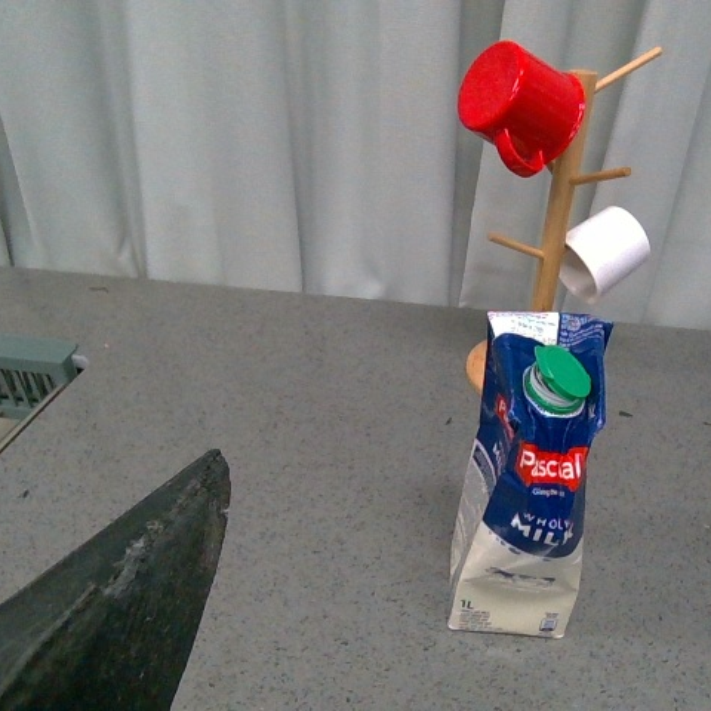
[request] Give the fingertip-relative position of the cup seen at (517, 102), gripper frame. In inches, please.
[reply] Your fingertips get to the cup seen at (517, 102) if you move the hand 2.4in right, 0.8in up and 14.3in forward.
